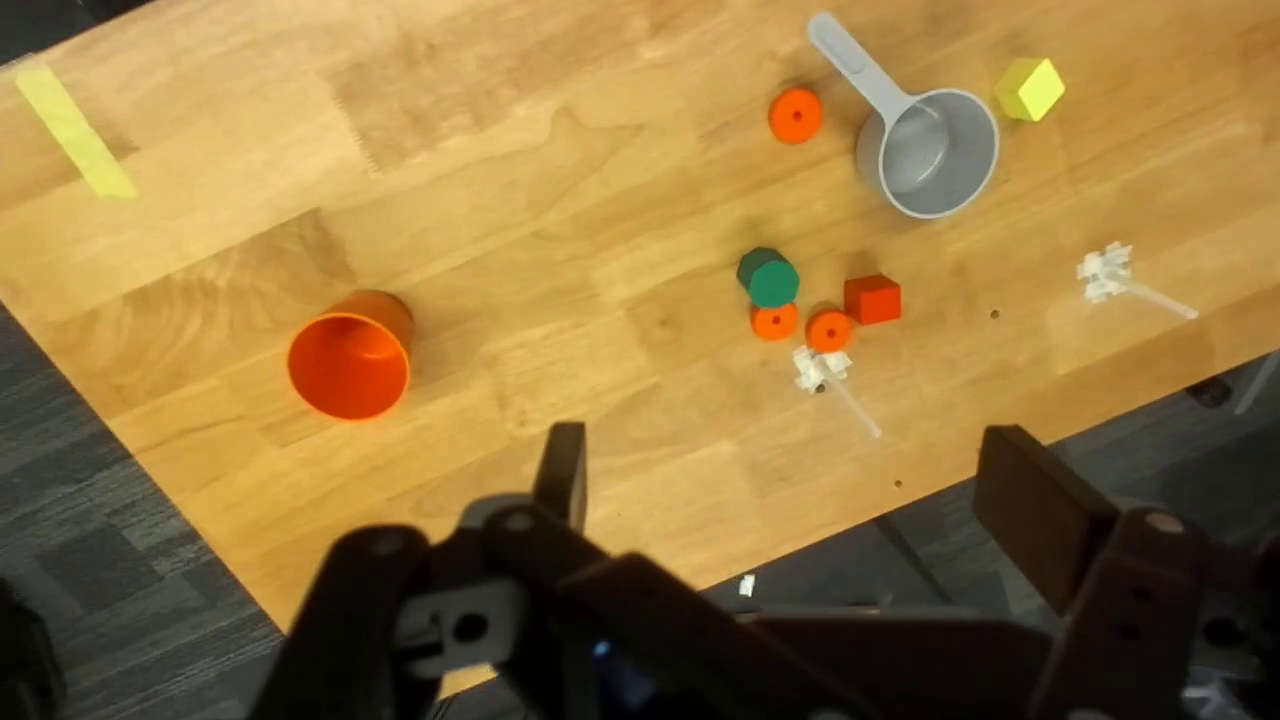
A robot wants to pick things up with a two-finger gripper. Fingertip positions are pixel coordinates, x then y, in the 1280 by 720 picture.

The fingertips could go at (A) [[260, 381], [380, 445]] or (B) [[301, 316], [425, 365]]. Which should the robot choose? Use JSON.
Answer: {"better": "B", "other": "misses"}

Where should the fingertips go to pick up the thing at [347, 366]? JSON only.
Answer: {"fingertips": [[303, 309], [422, 372]]}

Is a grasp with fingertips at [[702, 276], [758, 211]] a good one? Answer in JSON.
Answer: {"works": false, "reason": "slips"}

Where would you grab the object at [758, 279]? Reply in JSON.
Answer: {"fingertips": [[736, 300], [789, 246]]}

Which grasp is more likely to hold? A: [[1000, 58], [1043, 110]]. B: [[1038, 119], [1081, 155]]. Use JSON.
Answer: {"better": "A", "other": "misses"}

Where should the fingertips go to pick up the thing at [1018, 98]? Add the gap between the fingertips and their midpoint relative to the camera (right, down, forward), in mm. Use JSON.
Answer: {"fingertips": [[1008, 132], [1030, 43]], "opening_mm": 62, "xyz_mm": [277, -202, 540]}

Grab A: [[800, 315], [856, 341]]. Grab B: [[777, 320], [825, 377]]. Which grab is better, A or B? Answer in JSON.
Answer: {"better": "A", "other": "slips"}

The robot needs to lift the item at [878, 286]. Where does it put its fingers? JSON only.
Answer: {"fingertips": [[799, 300], [906, 293]]}

